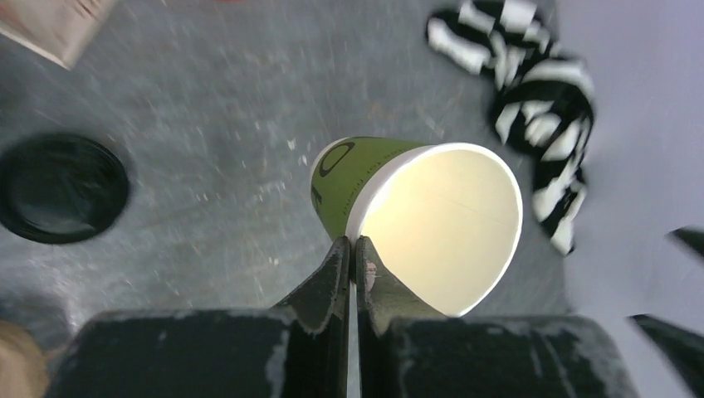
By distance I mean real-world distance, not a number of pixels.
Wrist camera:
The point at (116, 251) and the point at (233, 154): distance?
5.9in
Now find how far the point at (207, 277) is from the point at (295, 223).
4.5in
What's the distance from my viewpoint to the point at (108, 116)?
13.5in
